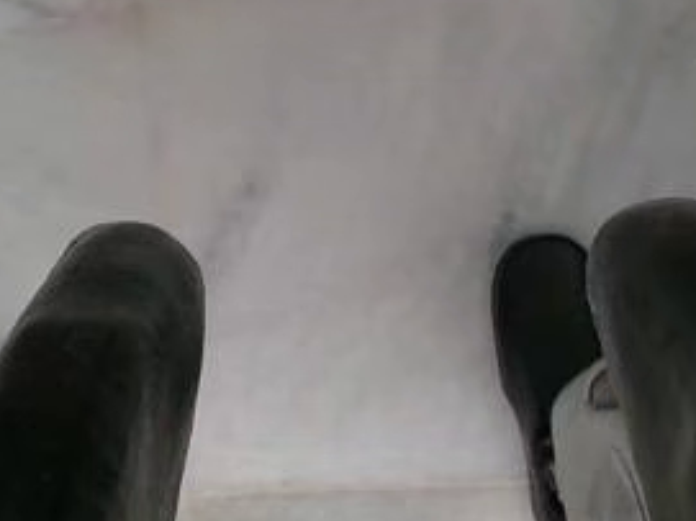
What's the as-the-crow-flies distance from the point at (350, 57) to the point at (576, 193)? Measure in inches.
about 6.3in

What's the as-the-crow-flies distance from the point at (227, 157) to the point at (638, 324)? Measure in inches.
about 22.6in

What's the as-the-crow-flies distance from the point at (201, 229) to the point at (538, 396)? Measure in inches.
about 9.1in

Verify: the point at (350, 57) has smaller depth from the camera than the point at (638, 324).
no

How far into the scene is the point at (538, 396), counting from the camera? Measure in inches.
about 23.1in

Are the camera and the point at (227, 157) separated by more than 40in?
no

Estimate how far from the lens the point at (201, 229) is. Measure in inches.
about 26.0in

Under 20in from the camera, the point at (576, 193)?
no

